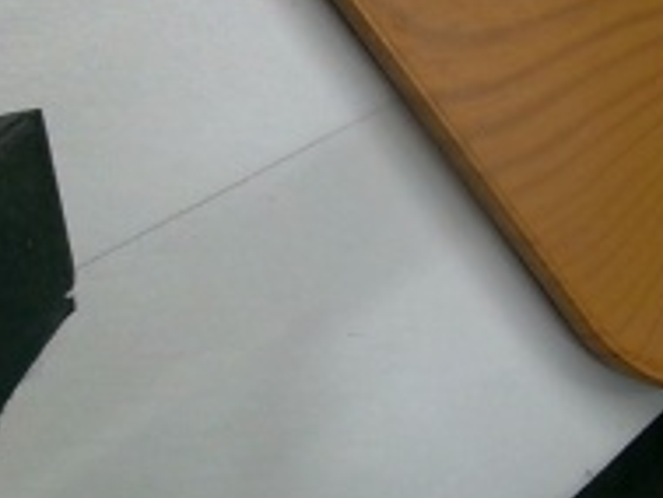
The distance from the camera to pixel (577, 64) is 8.7in.
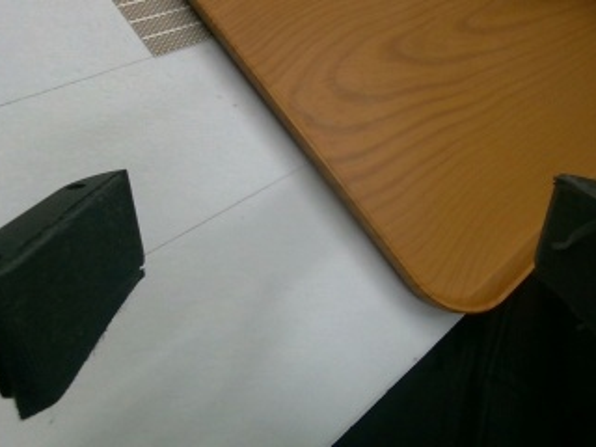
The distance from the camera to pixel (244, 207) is 7.5in.
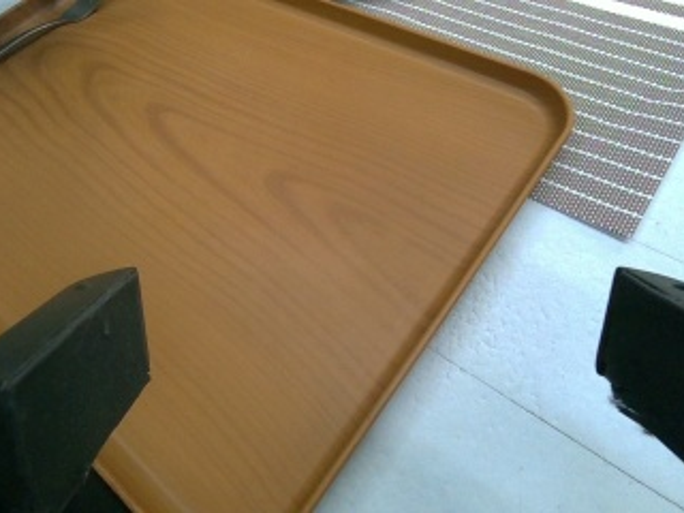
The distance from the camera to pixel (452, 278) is 7.9in.
